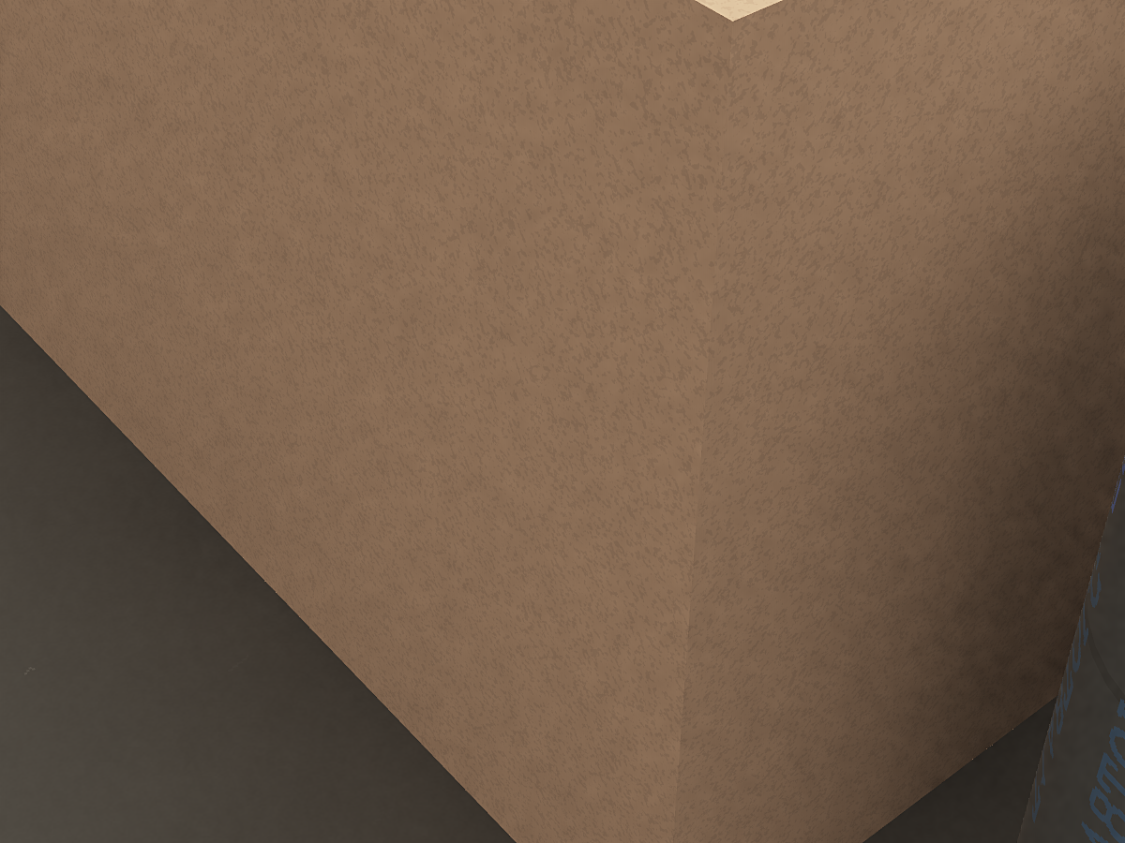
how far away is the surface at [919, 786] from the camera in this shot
31.2 cm
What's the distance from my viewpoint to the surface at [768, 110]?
18.6 cm
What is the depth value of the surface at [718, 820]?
26.7 cm
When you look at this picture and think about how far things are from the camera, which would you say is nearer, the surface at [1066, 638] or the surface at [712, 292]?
The surface at [712, 292]
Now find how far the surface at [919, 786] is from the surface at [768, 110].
16.2 cm
